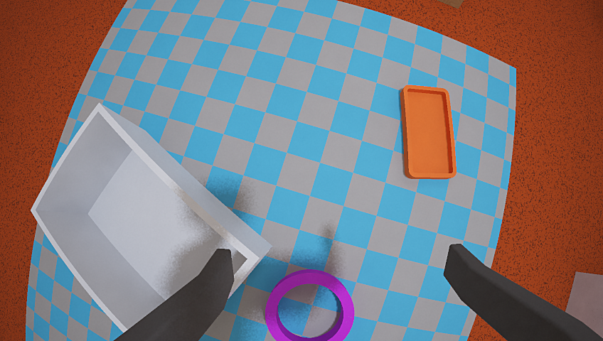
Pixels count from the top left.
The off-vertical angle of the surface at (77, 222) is 0 degrees.
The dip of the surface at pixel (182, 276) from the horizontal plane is 0 degrees.
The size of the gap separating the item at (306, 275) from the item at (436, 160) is 6 inches.
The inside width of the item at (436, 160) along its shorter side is 2 inches.
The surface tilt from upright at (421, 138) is 90 degrees.
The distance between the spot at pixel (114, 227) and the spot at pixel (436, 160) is 17 inches.
